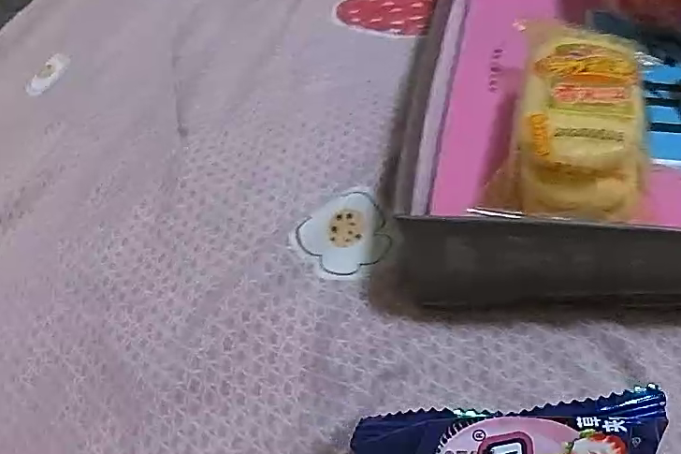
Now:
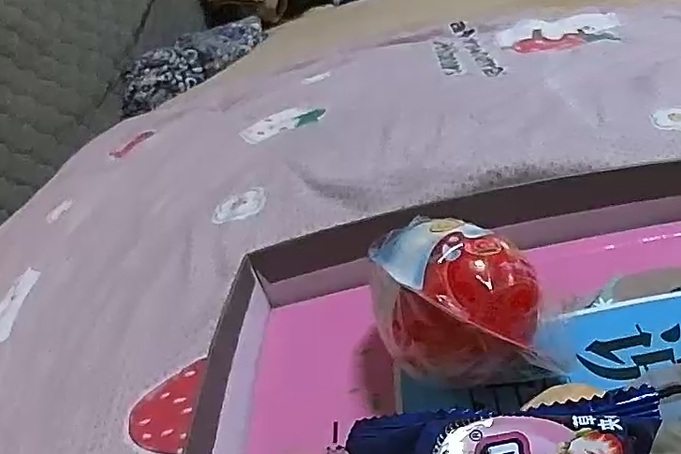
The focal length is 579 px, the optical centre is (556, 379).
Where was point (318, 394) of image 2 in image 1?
[526, 14]
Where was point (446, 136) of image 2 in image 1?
out of view
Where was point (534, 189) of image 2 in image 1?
out of view
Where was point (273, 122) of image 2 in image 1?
out of view
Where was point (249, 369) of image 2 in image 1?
out of view
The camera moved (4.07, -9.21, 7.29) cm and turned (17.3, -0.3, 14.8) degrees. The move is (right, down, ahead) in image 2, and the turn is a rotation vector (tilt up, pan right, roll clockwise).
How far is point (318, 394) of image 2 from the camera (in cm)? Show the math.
In image 1: (526, 14)
Lens distortion: too large to triangulate
Estimated depth ≈ 20.1 cm
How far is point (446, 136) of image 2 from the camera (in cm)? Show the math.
In image 1: out of view, so can't triangulate
Estimated depth ≈ 32.9 cm
